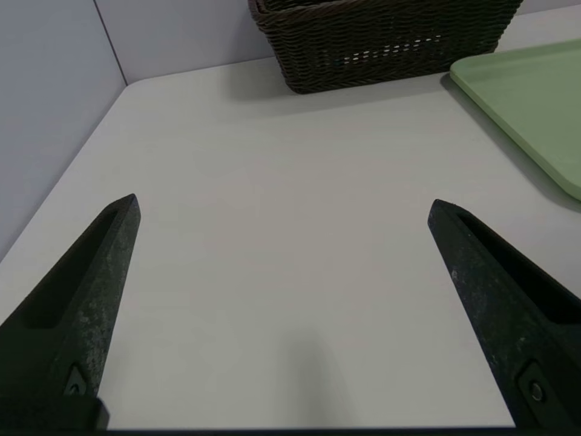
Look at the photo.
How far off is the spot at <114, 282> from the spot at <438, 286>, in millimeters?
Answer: The distance is about 191 millimeters.
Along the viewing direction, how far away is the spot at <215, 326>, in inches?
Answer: About 9.0 inches from the camera.
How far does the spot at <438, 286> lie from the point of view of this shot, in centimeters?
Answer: Roughly 23.3 centimeters from the viewpoint.
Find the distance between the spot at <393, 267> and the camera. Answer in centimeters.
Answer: Close to 24.8 centimeters.
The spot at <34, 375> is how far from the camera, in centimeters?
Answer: Looks like 5.9 centimeters.
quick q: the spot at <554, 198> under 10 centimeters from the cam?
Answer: no
